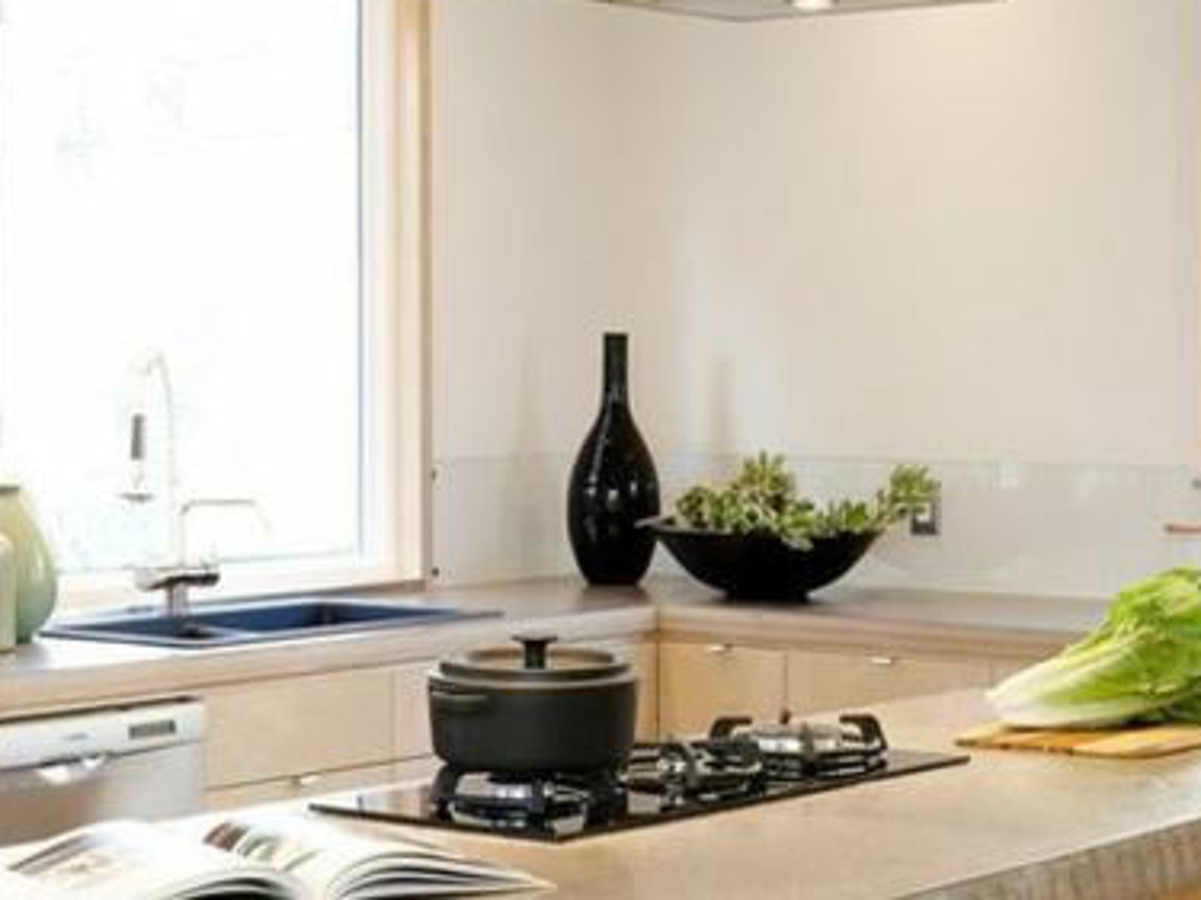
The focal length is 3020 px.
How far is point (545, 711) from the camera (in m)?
3.066
